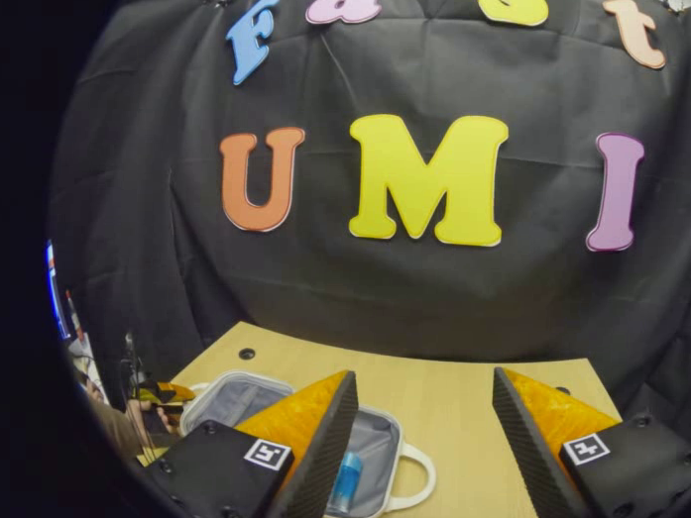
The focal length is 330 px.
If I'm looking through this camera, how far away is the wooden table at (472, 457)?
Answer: Somewhere near 472 mm.
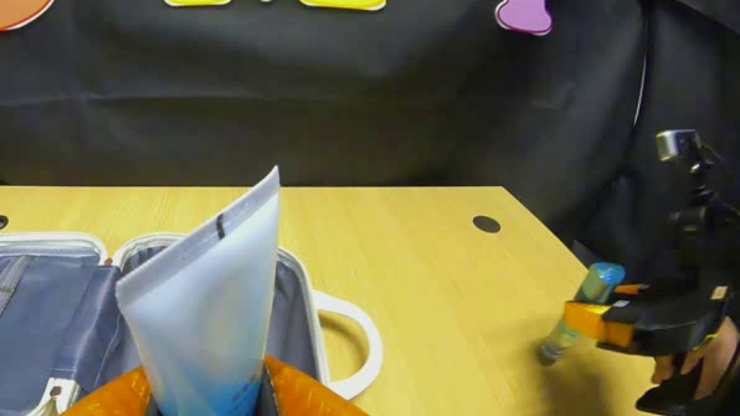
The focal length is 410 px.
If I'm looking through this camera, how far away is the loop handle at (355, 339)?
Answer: Somewhere near 406 mm.
